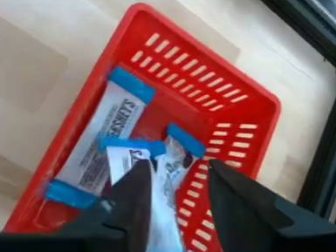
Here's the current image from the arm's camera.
Are you pointing at the blue-and-white bar @ (159, 220) closely enough that the miss is under 1 inch?
A) No B) Yes
Answer:
A
How far ahead, along the approach direction, is the blue-and-white bar @ (159, 220) from the gripper fingers?
A) 1.8 inches B) 1.2 inches C) 2.6 inches
Answer:
A
How far left/right must the TCP travel to sit in line with the red basket @ (231, 115)?
A) left: 1.7 inches B) right: 1.7 inches
Answer:
B
